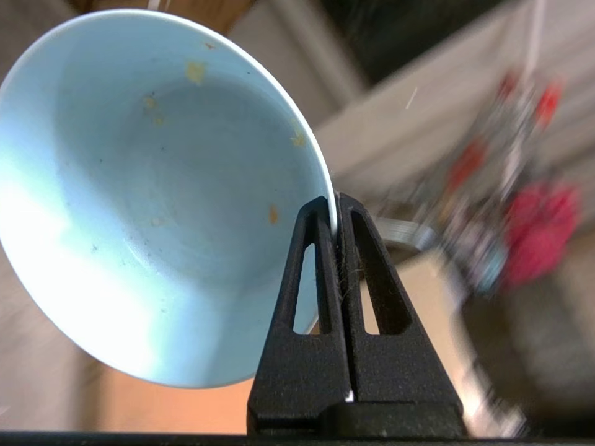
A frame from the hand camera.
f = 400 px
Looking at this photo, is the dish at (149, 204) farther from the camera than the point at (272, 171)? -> yes
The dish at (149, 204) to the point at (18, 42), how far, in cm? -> around 90cm
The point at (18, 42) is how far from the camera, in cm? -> around 83cm
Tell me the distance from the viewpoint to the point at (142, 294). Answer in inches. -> around 7in
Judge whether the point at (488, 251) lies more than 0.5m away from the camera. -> yes
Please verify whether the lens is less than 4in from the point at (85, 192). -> no
